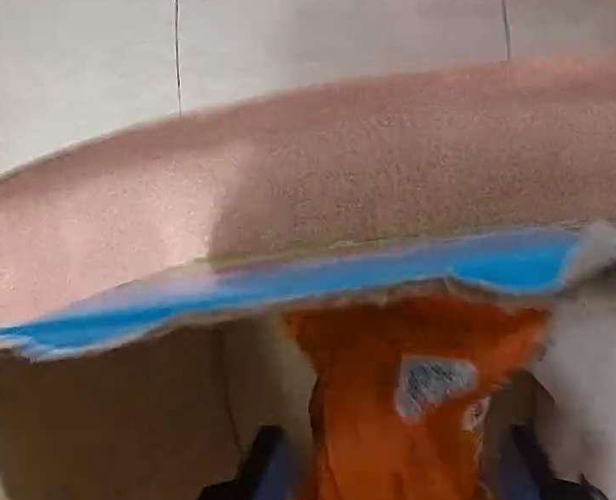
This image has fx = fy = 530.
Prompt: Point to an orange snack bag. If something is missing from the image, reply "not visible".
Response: [406, 403]

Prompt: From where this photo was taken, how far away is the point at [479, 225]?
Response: around 168 mm

